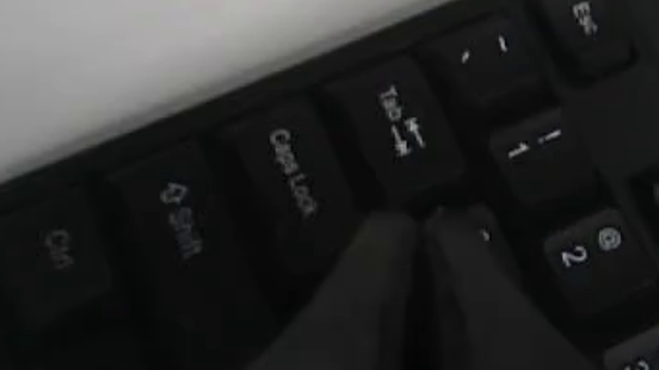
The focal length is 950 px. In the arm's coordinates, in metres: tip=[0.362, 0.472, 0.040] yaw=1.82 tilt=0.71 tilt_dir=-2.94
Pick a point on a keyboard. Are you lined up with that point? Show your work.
Keyboard: pixel (91, 295)
Spot straight below the gripper: (398, 352)
Error right in the picture ≈ -0.048 m
Error up in the picture ≈ 0.007 m
Picture right, in the arm's axes = (cos(yaw), sin(yaw)) = (cos(1.82), sin(1.82)) = (-0.247, 0.969)
Picture up, in the arm's axes = (-sin(yaw), cos(yaw)) = (-0.969, -0.247)
Move = error right × picture right + error up × picture up = -0.048 × (-0.247, 0.969) + 0.007 × (-0.969, -0.247) = (0.005, -0.048) m
Target = tip + move = (0.362, 0.472) + (0.005, -0.048) = (0.367, 0.424) m
Distance to move = √(0.005² + (-0.048)²) = 0.048 m
Lined up (within 0.02 m)? 0.048 ≥ 0.02, so no
